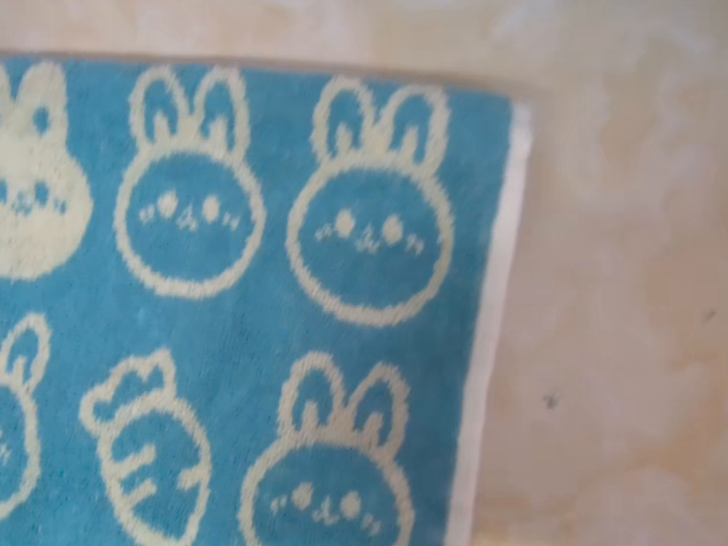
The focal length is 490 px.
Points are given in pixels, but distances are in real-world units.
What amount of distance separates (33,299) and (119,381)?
0.135 ft

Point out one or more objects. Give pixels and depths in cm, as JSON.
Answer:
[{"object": "towel", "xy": [115, 341], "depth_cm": 15.3}]

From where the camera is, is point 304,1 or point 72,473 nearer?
point 72,473

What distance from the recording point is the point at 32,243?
0.16 m

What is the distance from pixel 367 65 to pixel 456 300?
76mm

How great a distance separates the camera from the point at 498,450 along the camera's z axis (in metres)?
0.15

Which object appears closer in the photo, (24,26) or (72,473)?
(72,473)

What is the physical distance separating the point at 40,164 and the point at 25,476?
9.9cm

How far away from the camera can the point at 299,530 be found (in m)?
0.14

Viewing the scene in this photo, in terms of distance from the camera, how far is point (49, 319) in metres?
0.15

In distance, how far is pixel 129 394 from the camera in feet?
0.49

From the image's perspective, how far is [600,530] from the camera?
0.469ft

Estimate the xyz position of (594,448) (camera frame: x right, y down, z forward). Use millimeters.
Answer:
(67, 49, 146)

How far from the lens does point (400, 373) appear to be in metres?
0.15

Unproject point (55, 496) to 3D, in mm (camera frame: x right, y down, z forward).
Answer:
(-102, 69, 147)

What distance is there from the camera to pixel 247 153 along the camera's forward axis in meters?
0.16

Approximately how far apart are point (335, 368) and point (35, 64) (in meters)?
0.14
